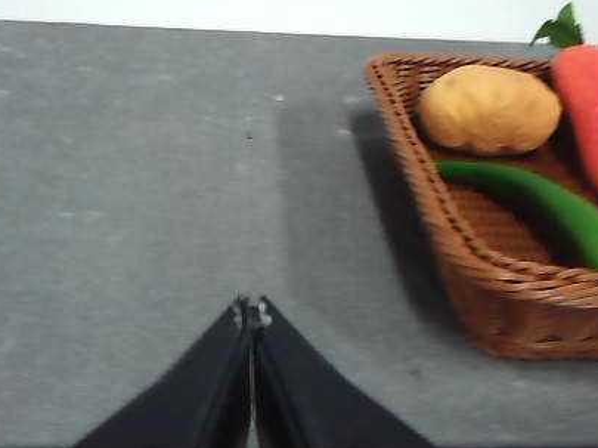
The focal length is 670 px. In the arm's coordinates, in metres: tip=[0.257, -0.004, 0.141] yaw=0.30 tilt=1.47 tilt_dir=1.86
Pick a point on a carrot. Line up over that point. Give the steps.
Carrot: at (594, 121)
Going straight down, the gripper lands: below the picture
Gap right in the picture ≈ 0.234 m
Gap up in the picture ≈ 0.313 m
Picture right, in the arm's axes = (cos(yaw), sin(yaw)) = (cos(0.30), sin(0.30)) = (0.955, 0.296)
Picture up, in the arm's axes = (-sin(yaw), cos(yaw)) = (-0.296, 0.955)
Move = gap right · picture right + gap up · picture up = 0.234 · (0.955, 0.296) + 0.313 · (-0.296, 0.955) = (0.131, 0.368) m
Goal = tip + move = (0.257, -0.004) + (0.131, 0.368) = (0.388, 0.364) m
Length of the move = √(0.131² + 0.368²) = 0.391 m
Lined up to begin with (within 0.02 m)? 0.391 ≥ 0.02, so no
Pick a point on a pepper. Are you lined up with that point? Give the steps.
Pepper: at (547, 213)
Going straight down, the gripper lands: below the picture
Gap right in the picture ≈ 0.171 m
Gap up in the picture ≈ 0.218 m
Picture right, in the arm's axes = (cos(yaw), sin(yaw)) = (cos(0.30), sin(0.30)) = (0.955, 0.296)
Picture up, in the arm's axes = (-sin(yaw), cos(yaw)) = (-0.296, 0.955)
Move = gap right · picture right + gap up · picture up = 0.171 · (0.955, 0.296) + 0.218 · (-0.296, 0.955) = (0.099, 0.259) m
Goal = tip + move = (0.257, -0.004) + (0.099, 0.259) = (0.356, 0.255) m
Length of the move = √(0.099² + 0.259²) = 0.277 m
Lined up (within 0.02 m)? 0.277 ≥ 0.02, so no
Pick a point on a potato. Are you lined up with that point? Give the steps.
Potato: at (487, 108)
Going straight down, the gripper lands: below the picture
Gap right in the picture ≈ 0.165 m
Gap up in the picture ≈ 0.319 m
Picture right, in the arm's axes = (cos(yaw), sin(yaw)) = (cos(0.30), sin(0.30)) = (0.955, 0.296)
Picture up, in the arm's axes = (-sin(yaw), cos(yaw)) = (-0.296, 0.955)
Move = gap right · picture right + gap up · picture up = 0.165 · (0.955, 0.296) + 0.319 · (-0.296, 0.955) = (0.063, 0.353) m
Goal = tip + move = (0.257, -0.004) + (0.063, 0.353) = (0.320, 0.349) m
Length of the move = √(0.063² + 0.353²) = 0.359 m
Lined up (within 0.02 m)? 0.359 ≥ 0.02, so no
